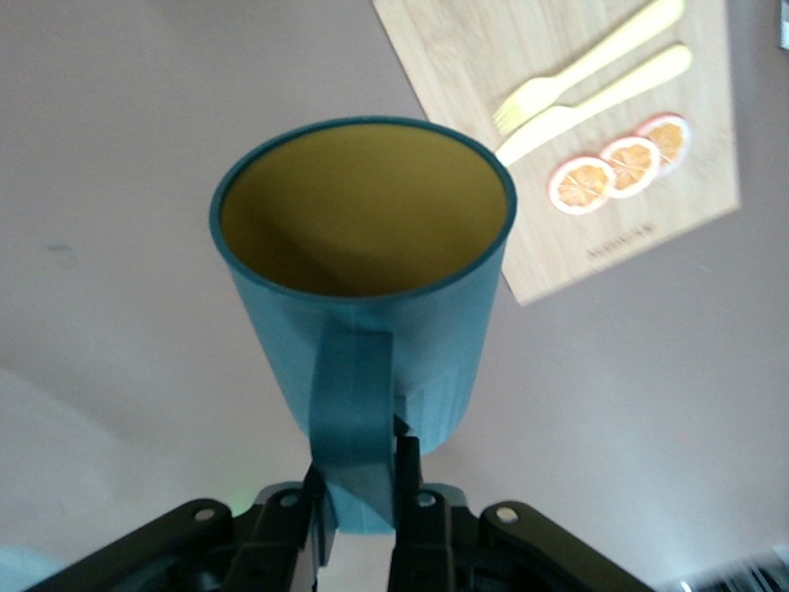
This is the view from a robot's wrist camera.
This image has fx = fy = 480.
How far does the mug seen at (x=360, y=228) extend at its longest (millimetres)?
106 mm
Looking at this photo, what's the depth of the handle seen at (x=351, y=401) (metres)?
0.100 m
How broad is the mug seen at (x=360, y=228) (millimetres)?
67 mm
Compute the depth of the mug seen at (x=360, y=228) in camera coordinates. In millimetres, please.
172 mm
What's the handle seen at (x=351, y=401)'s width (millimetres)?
18 mm
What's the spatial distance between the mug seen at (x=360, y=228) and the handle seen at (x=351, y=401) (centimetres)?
8.6 cm
